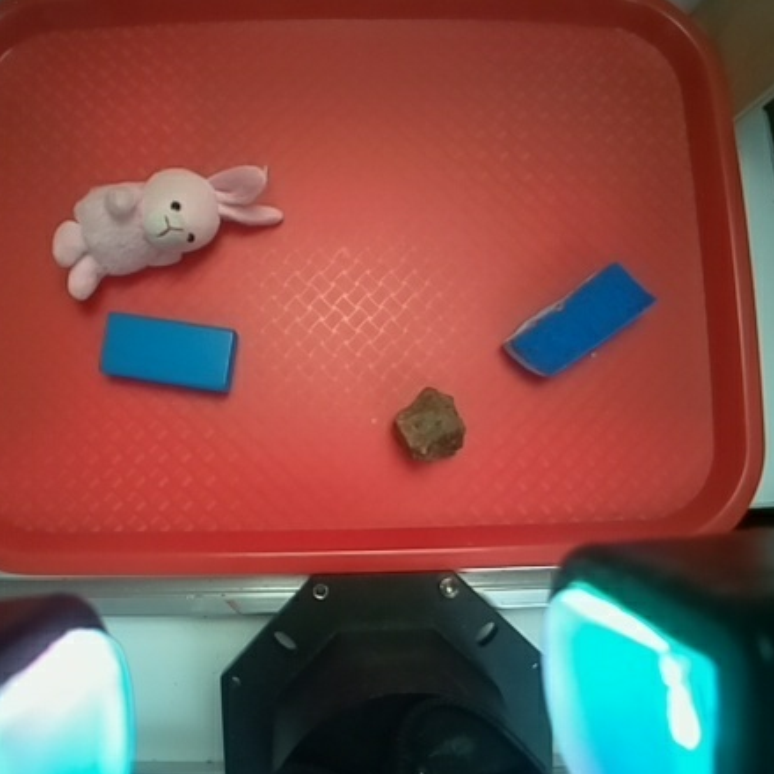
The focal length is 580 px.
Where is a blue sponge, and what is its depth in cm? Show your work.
Pixel: (551, 340)
Edge pixels: (564, 300), (595, 346)
Apparent size = sqrt((595 - 564)^2 + (346 - 300)^2) = 55 px
Actual size: about 2.7 cm
Distance from the camera = focal length * actual size / apparent size = 580 * 2.7 / 55 = 28.5 cm
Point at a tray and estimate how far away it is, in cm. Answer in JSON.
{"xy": [468, 153], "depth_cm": 29.3}
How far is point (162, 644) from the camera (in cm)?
28.4
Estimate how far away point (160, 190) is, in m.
0.253
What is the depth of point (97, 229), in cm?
26.0
